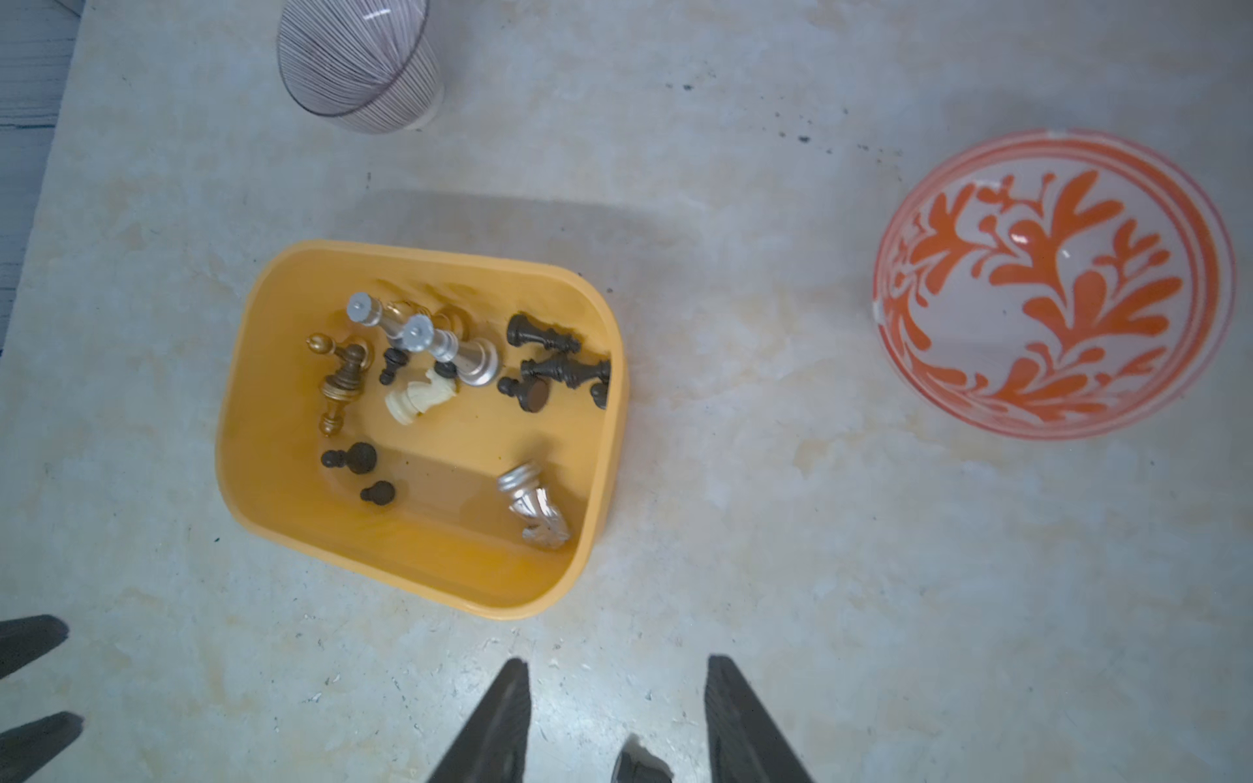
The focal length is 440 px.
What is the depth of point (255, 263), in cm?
35.9
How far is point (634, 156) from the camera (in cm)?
28.0
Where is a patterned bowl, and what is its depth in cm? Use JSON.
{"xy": [1051, 284], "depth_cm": 20.3}
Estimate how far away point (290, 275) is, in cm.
26.6
